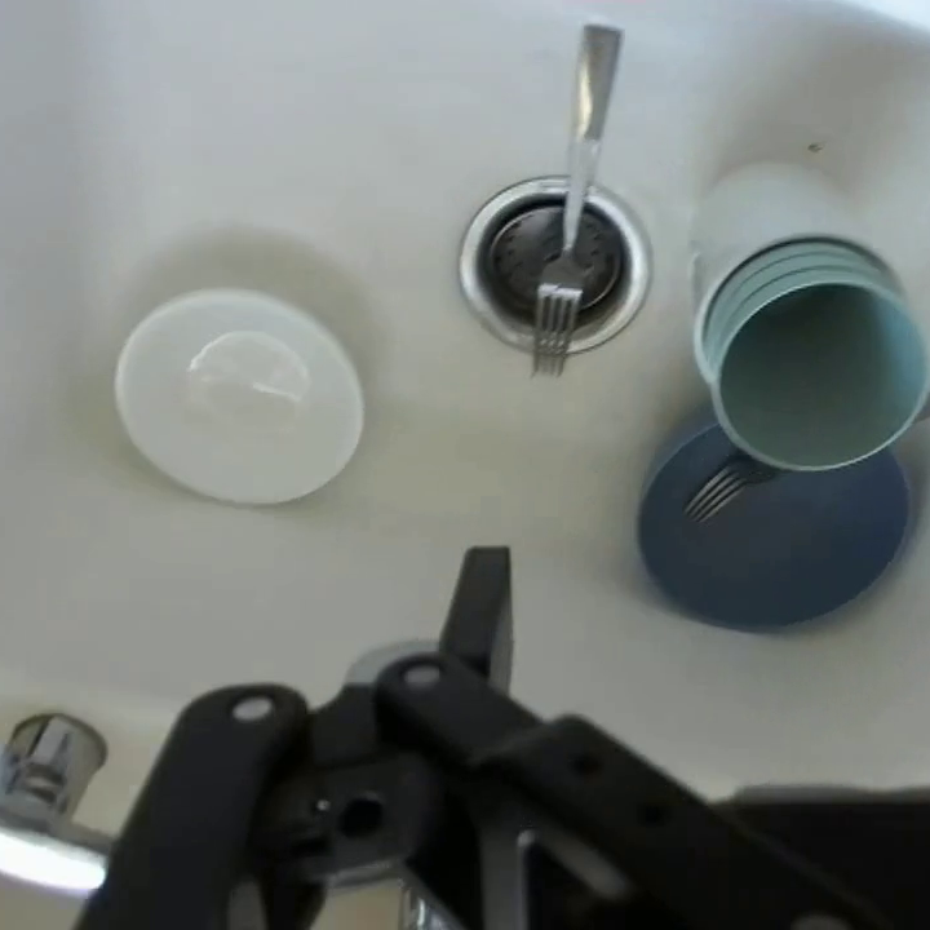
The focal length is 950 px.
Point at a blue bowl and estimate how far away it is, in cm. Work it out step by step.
Location: (765, 566)
Edges: (641, 501), (894, 559)
Span in pixels = sqrt((894 - 641)**2 + (559 - 501)**2) = 260 px
Physical span ~ 16.5 cm
Distance = focal length * physical span / span in pixels = 950 * 16.5 / 260 = 60.3 cm
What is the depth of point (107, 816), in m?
0.515
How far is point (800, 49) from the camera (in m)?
0.488
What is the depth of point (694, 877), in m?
0.075
